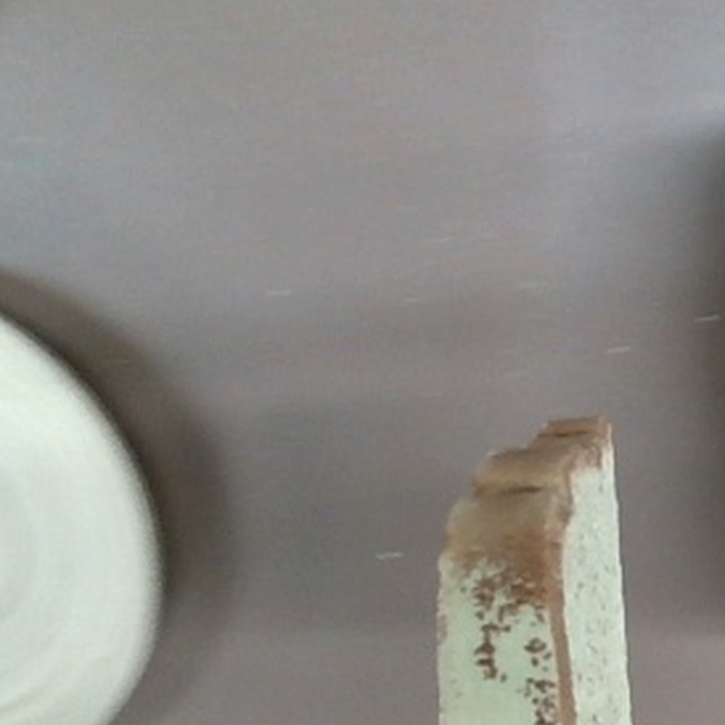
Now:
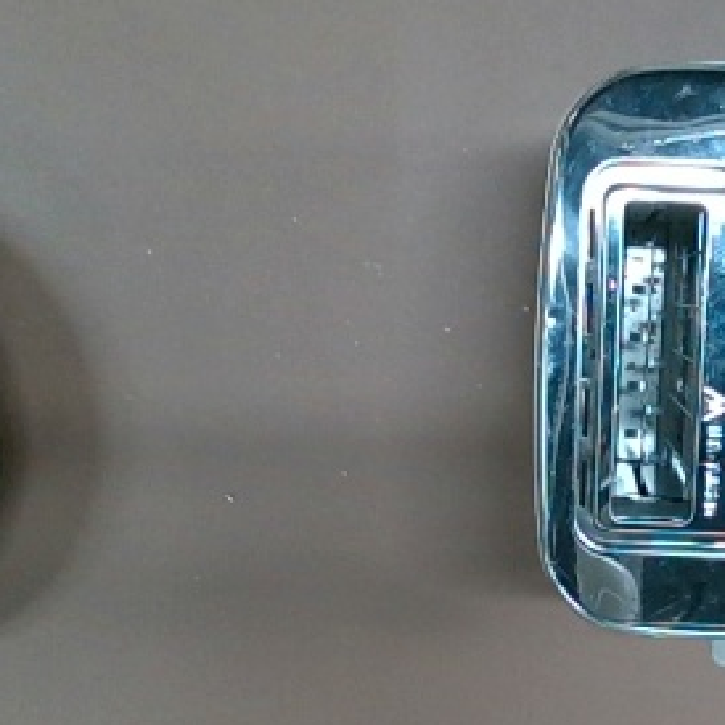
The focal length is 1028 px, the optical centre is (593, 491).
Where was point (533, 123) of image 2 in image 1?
[705, 101]
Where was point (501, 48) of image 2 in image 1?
[660, 17]
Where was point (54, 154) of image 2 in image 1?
[164, 193]
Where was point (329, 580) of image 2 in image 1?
hidden
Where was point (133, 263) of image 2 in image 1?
[262, 306]
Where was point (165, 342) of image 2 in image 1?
[305, 391]
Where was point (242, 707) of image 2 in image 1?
out of view
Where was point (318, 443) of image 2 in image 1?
hidden
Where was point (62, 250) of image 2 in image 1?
[183, 298]
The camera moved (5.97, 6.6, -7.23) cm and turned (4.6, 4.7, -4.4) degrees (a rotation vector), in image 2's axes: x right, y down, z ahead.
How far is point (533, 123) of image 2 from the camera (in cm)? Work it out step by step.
Same point in image 1: (705, 101)
Lens distortion: small
Without the rotation = (705, 101) rotated by (-4.6, -4.7, 4.4) degrees = (644, 201)
Shift in x = 644 − 533 = 111 px
Pixels from centre = 644 − 593 = 51 px
Depth = (focal length × move right − pixels from centre × move ahead) / shift = (1028 × 5.97 − 51 × (-7.23)) / 111 = (6137.16 − (-368.73)) / 111 = 6505.89 / 111 = 58.6 cm
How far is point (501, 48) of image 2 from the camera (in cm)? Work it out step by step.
Same point in image 1: (660, 17)
Lens distortion: small
Without the rotation = (660, 17) rotated by (-4.6, -4.7, 4.4) degrees = (607, 118)
Shift in x = 607 − 501 = 106 px
Pixels from centre = 607 − 593 = 14 px
Depth = (focal length × move right − pixels from centre × move ahead) / shift = (1028 × 5.97 − 14 × (-7.23)) / 106 = (6137.16 − (-101.22)) / 106 = 6238.38 / 106 = 58.9 cm
